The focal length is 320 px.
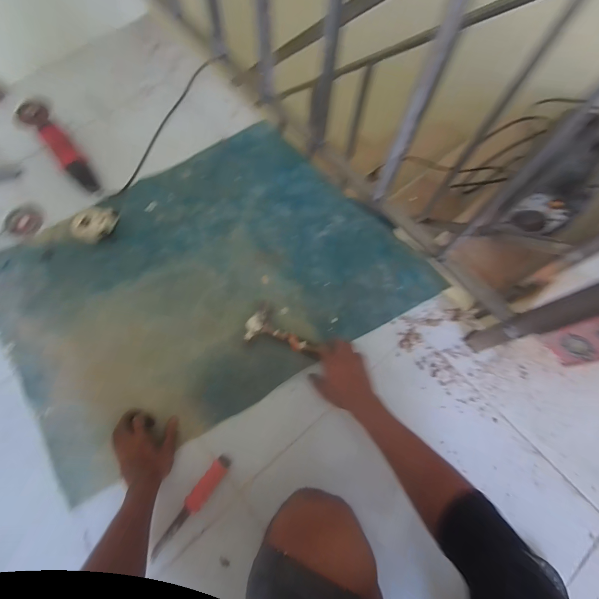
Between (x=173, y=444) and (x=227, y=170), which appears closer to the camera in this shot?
(x=173, y=444)

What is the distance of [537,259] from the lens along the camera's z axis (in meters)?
0.830

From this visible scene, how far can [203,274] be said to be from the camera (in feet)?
2.478

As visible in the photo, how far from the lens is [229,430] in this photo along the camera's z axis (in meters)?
0.651

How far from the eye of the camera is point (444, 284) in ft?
2.445

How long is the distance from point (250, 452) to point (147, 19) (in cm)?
123.0

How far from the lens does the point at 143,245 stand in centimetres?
77.6

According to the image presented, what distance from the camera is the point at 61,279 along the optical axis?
0.744 m

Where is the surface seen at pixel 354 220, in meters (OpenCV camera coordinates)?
(0.136, -0.195, 0.783)

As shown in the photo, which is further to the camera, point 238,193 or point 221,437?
point 238,193

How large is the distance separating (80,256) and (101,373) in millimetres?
290

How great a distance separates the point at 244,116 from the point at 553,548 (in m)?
1.184

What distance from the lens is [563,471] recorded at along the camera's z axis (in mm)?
635

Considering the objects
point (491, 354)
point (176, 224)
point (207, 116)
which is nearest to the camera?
point (491, 354)

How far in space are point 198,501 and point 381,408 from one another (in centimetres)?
38.2

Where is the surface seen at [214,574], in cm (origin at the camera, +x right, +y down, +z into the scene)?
(-15.0, 48.3, 56.0)

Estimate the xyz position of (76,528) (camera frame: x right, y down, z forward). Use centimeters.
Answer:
(-41.1, 42.2, 58.8)

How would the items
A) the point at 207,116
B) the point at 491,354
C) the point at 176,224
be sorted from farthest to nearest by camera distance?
1. the point at 207,116
2. the point at 176,224
3. the point at 491,354

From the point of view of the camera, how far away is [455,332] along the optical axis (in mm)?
722

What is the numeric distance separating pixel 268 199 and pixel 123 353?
490 mm

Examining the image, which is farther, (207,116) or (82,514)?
(207,116)

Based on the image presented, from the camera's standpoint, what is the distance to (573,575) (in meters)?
0.570

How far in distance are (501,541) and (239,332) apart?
1.793 ft
